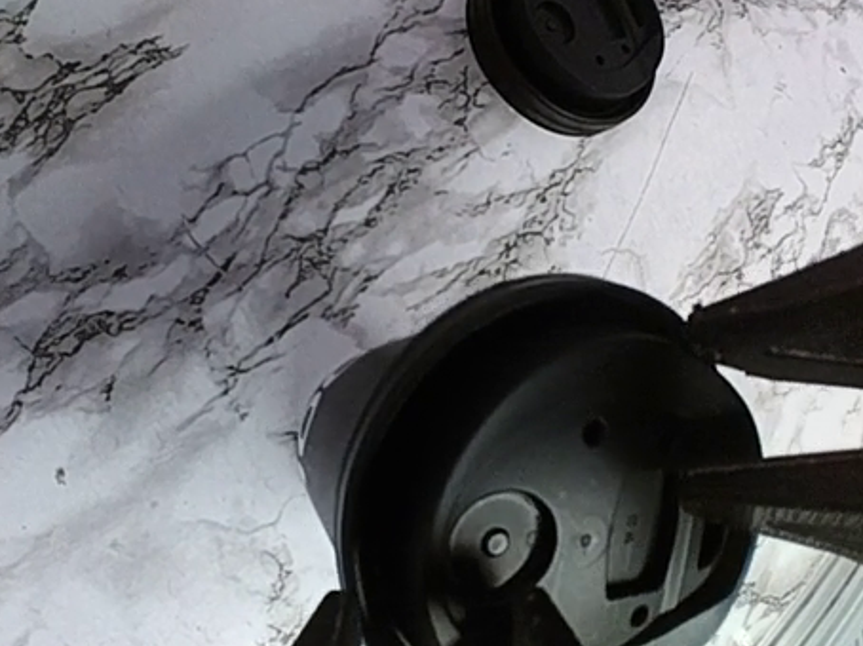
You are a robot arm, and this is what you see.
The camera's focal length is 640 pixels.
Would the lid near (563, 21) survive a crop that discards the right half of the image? No
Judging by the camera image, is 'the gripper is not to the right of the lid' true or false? True
